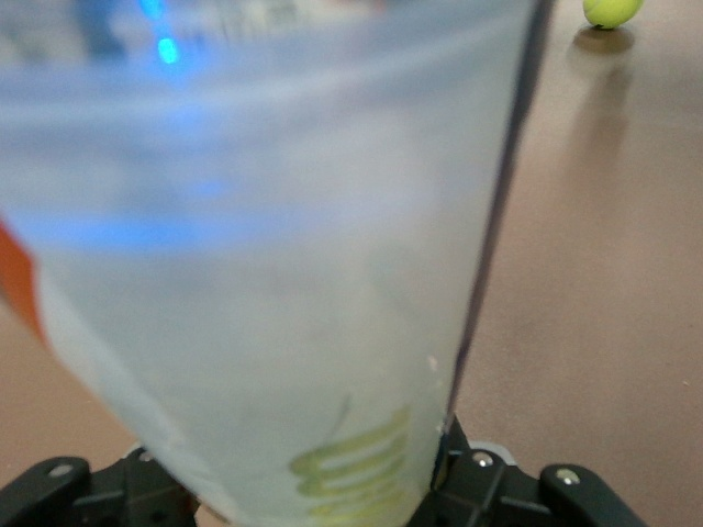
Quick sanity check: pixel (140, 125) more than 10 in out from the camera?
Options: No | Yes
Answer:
No
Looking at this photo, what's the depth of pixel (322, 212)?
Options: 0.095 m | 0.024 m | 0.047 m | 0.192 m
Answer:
0.192 m
